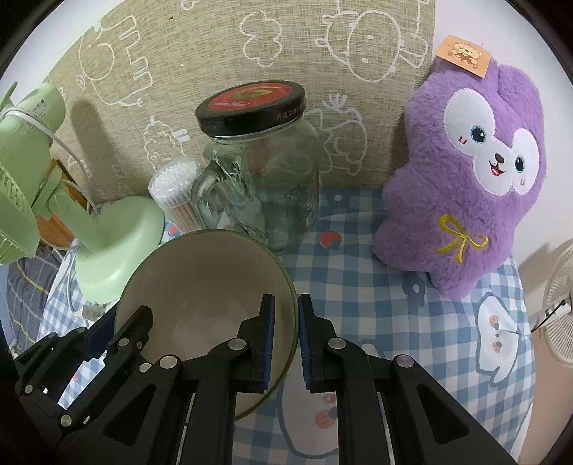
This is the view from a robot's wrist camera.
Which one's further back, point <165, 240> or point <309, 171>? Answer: Between point <165, 240> and point <309, 171>, the more distant from the lens is point <165, 240>.
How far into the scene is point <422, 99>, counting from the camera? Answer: Point <422, 99> is at a depth of 11.1 centimetres.
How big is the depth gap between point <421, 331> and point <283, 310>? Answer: Measured from the camera, point <421, 331> sits behind point <283, 310> by 3.6 centimetres.
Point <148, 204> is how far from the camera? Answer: Point <148, 204> is at a depth of 25.5 centimetres.
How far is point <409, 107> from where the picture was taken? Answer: Looking through the camera, point <409, 107> is about 12.8 centimetres away.
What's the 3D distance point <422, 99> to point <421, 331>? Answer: Measured in 3D, the distance from point <422, 99> to point <421, 331> is 18.5 centimetres.
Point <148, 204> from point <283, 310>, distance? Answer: Point <148, 204> and point <283, 310> are 24.8 centimetres apart.
